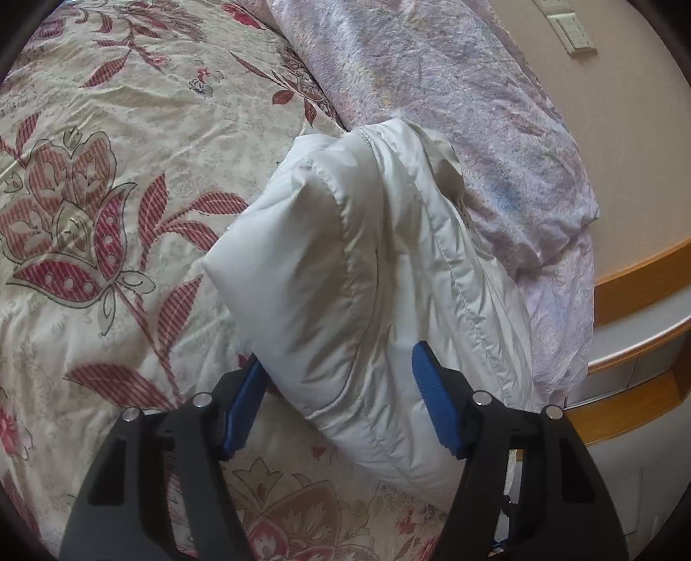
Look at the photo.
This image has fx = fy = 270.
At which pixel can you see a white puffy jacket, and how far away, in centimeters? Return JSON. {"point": [367, 268], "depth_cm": 10.8}
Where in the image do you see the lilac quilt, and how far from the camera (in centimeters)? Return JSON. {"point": [454, 99], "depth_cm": 24.7}
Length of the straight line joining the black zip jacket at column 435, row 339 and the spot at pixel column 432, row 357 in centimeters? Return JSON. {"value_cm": null}
